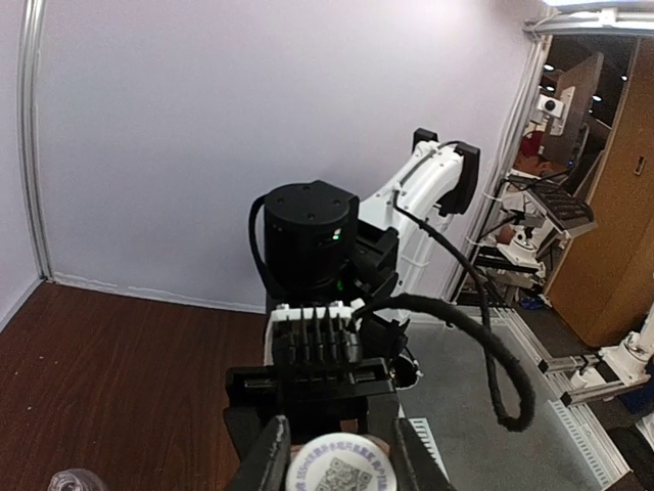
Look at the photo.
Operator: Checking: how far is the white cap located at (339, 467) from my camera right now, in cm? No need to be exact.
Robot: 8 cm
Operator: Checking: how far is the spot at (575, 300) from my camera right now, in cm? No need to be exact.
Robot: 237 cm
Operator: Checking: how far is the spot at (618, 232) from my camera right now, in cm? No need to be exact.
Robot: 202 cm
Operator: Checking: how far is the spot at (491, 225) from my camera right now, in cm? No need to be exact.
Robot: 74 cm
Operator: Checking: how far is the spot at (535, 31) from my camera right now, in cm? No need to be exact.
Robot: 51 cm
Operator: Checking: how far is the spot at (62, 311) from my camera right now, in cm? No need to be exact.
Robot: 55 cm
